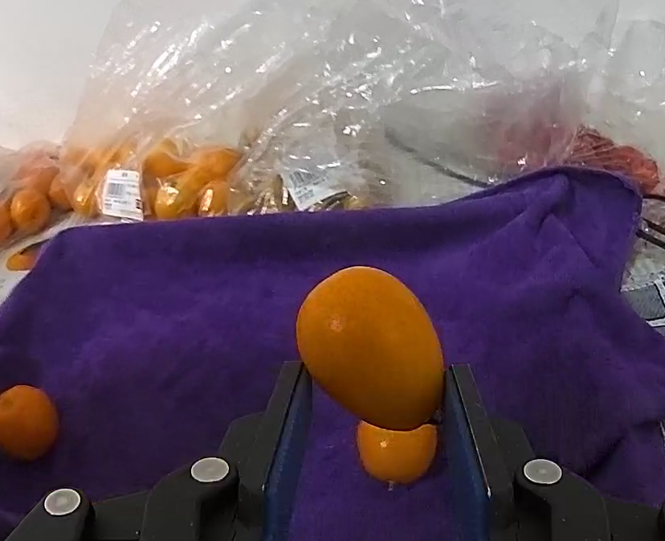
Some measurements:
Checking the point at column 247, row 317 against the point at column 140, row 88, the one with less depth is the point at column 247, row 317.
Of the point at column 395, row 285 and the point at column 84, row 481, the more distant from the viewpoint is the point at column 84, row 481.
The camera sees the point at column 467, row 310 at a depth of 24.8 cm.
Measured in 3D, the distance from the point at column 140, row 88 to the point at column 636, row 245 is 36.9 cm.
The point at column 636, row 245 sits 26.6 cm from the camera.
